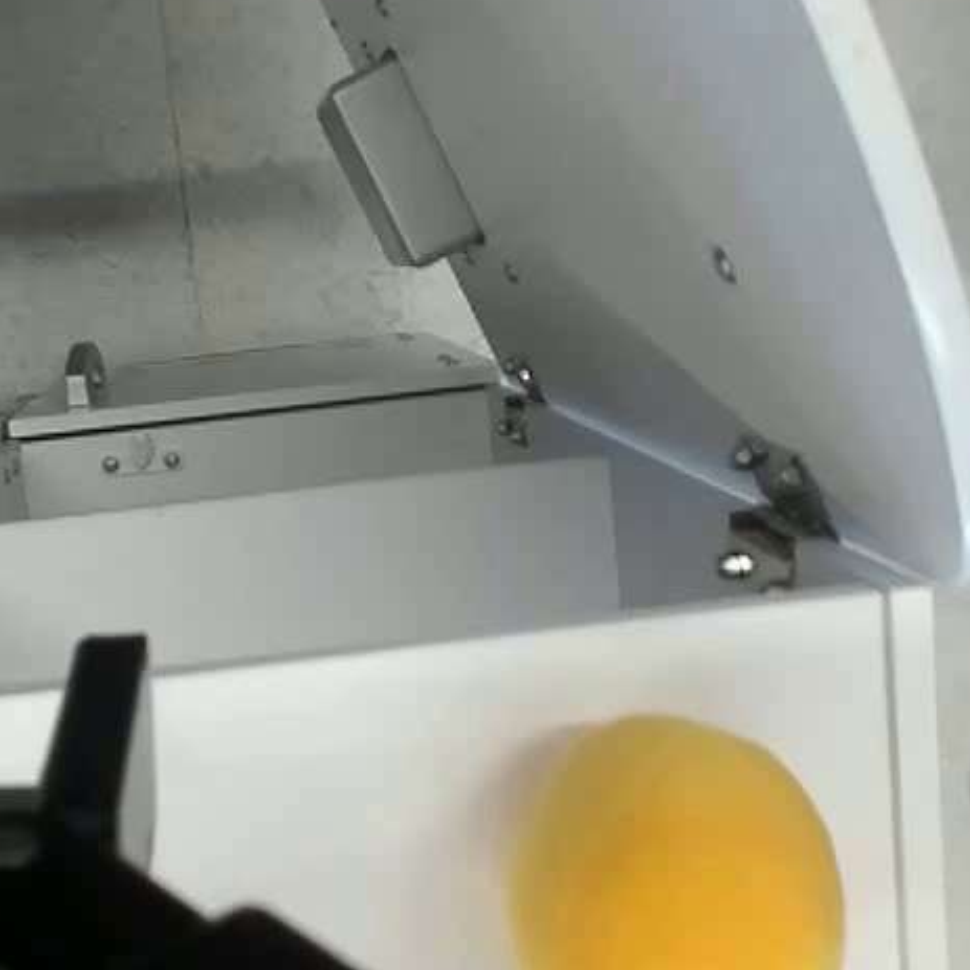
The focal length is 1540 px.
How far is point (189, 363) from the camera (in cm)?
108.3
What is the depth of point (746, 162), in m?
0.31
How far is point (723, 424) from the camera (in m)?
0.42
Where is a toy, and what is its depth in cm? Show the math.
Position in the image: (675, 864)
Edges: (503, 868), (836, 868)
Size in the image = 836 - 503 = 333 px
Real size ≈ 6.1 cm
Distance = focal length × real size / size in the image = 1540 × 6.1 / 333 = 28.2 cm
